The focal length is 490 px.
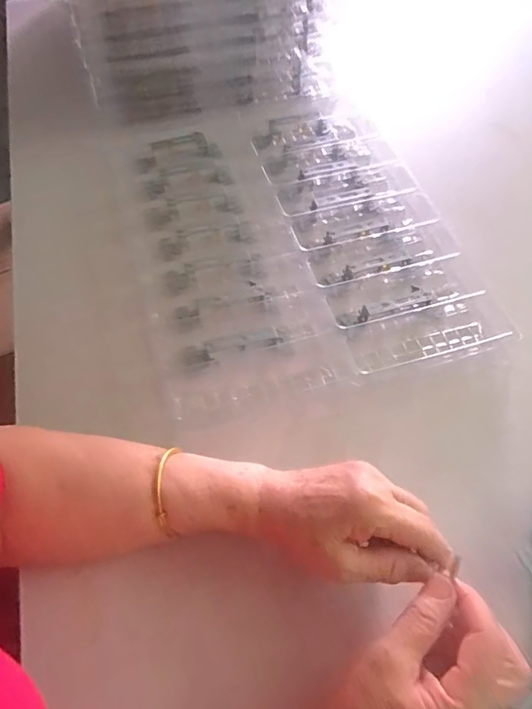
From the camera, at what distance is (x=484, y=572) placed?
0.41 m

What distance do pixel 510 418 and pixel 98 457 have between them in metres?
0.37

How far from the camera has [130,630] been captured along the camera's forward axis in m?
0.36

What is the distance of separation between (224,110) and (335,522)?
578mm

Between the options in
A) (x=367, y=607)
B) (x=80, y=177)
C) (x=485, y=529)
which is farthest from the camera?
(x=80, y=177)

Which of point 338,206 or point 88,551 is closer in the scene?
point 88,551

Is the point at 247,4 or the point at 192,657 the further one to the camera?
the point at 247,4

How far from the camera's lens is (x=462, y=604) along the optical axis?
312 mm

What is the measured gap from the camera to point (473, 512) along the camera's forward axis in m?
0.43

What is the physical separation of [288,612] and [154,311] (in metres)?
0.31

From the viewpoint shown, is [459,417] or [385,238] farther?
[385,238]

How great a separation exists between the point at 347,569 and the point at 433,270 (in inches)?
13.55

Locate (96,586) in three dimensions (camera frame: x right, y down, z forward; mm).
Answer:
(-128, 176, 367)

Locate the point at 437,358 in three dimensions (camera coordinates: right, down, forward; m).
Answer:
(0.171, 0.004, 0.495)

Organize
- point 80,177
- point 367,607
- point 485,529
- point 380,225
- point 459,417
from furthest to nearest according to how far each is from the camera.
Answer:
point 80,177 > point 380,225 > point 459,417 > point 485,529 > point 367,607

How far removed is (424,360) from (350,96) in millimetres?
446

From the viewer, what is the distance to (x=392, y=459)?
0.46 meters

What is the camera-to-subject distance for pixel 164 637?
0.36 m

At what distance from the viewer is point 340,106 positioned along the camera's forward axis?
728 millimetres

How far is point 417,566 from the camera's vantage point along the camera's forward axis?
13.33 inches

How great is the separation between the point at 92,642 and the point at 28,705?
11.1cm

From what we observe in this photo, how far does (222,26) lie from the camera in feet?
2.01

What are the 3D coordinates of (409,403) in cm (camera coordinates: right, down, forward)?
(13.7, 4.7, 47.5)
